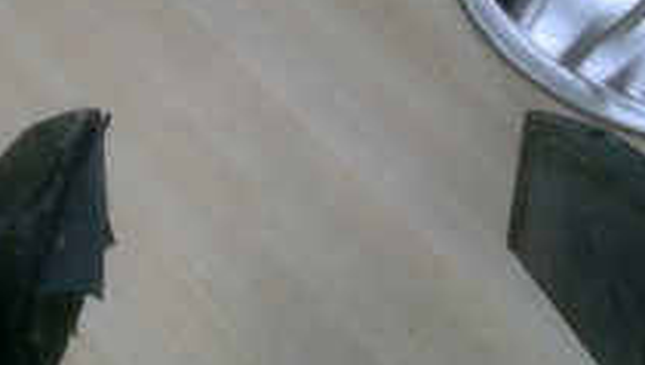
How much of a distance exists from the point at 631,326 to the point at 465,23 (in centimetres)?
15.0

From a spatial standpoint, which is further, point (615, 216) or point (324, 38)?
point (324, 38)

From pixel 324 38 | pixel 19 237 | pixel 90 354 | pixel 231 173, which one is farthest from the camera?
pixel 324 38

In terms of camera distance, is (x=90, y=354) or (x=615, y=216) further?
(x=90, y=354)

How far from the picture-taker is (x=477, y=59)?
0.209 metres

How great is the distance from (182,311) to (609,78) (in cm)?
13.8

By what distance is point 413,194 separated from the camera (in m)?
0.189

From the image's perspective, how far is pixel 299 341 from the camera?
171 millimetres

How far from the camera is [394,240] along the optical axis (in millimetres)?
183

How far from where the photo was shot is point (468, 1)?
21.4 cm

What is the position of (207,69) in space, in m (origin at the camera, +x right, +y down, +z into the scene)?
(-0.037, -0.036, 0.207)

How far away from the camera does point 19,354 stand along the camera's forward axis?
69mm

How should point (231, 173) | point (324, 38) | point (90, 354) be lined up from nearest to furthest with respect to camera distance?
1. point (90, 354)
2. point (231, 173)
3. point (324, 38)

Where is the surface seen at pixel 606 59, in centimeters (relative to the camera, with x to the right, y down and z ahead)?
(8.4, -3.7, 20.5)

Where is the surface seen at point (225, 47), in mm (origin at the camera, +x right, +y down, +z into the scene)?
(-31, -44, 210)

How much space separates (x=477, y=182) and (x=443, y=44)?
0.048 meters

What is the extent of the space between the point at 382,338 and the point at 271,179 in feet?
0.170

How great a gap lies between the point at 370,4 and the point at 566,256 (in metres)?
0.143

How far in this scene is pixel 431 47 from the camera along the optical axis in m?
0.211

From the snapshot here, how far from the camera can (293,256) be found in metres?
0.180

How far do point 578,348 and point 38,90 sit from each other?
0.168 metres

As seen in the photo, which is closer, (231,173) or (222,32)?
(231,173)

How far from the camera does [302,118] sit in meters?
0.199
